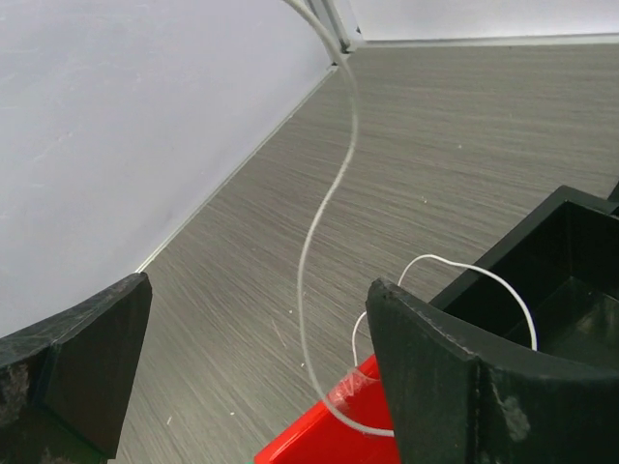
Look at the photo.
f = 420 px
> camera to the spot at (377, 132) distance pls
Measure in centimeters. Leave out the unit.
50
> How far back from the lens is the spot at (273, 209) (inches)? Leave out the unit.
20
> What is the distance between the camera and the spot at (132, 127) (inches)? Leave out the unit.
22
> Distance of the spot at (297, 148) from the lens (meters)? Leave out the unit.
0.56
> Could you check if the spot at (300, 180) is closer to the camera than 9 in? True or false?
false
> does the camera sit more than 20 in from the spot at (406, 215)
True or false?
false
